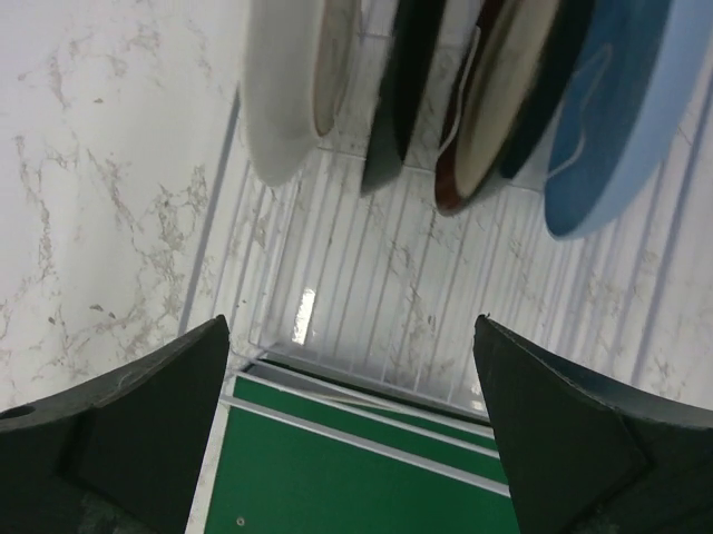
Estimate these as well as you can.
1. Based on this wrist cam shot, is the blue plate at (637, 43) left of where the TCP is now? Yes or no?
no
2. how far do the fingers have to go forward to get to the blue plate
0.193 metres
